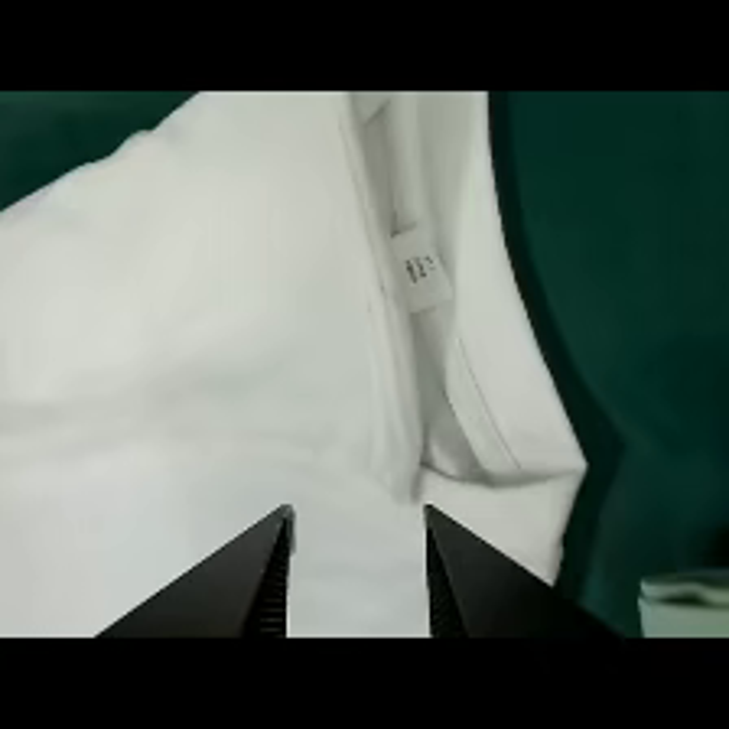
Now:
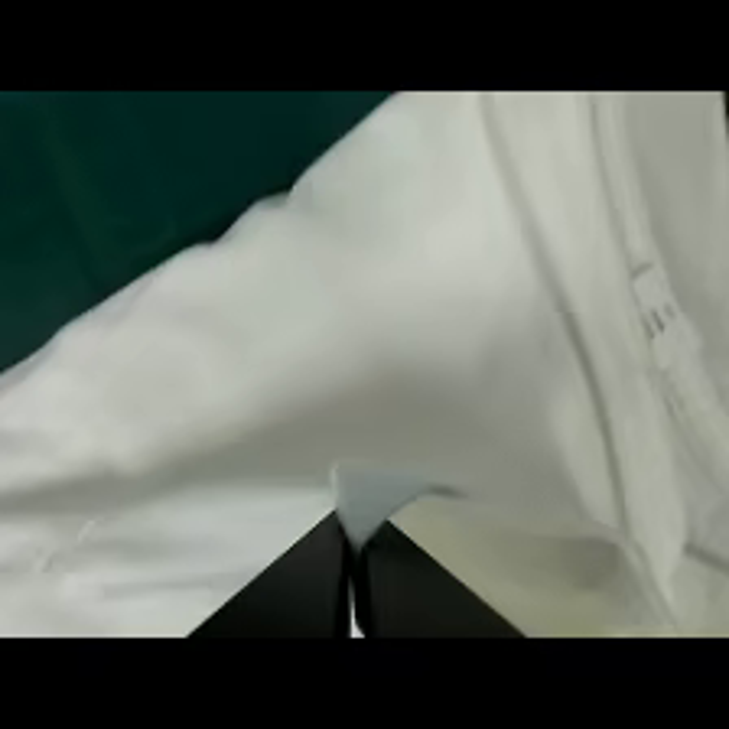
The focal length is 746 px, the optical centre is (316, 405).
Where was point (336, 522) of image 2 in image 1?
on the gripper
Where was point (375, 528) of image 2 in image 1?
on the gripper
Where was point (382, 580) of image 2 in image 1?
on the gripper
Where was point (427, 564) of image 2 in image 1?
on the gripper
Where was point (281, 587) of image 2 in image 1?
on the gripper
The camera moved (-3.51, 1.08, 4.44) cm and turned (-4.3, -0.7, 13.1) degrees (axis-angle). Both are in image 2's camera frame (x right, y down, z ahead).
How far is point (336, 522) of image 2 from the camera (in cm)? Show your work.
Match in image 1: it moves with the camera, so can't triangulate
Depth: about 15.3 cm
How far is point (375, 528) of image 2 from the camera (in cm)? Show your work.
Match in image 1: it moves with the camera, so can't triangulate
Depth: about 15.0 cm
